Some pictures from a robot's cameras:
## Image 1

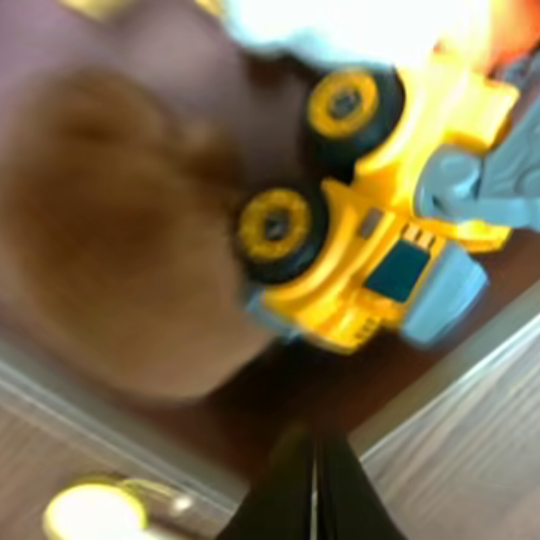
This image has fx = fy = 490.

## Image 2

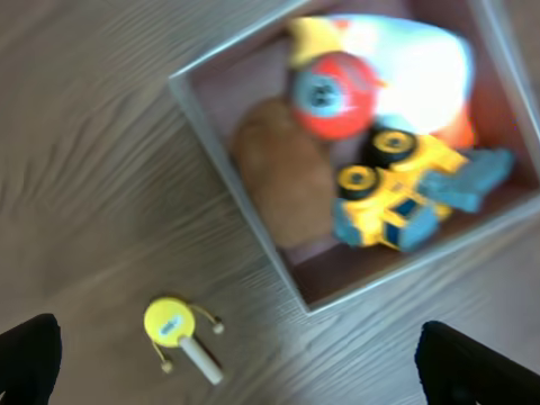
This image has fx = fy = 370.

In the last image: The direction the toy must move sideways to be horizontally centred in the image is right.
